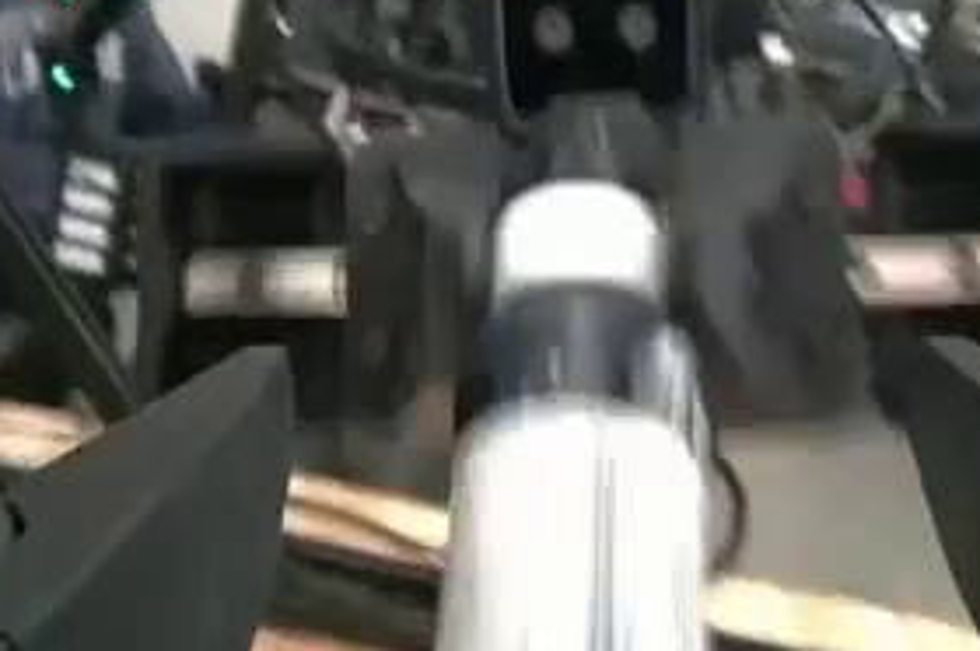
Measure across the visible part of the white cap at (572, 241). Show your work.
Physical size ≈ 2.3 cm
Endpoints: (496, 245), (663, 237)
Size in the image = √((663 − 496)² + (245 − 237)²) = 167 px
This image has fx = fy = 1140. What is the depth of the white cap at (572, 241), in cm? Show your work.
Depth = focal length × physical size ÷ size in the image = 1140 × 2.3 ÷ 167 = 15.7 cm
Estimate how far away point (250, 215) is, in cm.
23.5
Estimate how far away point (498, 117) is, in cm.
24.4
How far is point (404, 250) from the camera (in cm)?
20.5
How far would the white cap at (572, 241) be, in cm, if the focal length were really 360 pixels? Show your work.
Depth = focal length × physical size ÷ size in the image = 360 × 2.3 ÷ 167 = 5.0 cm
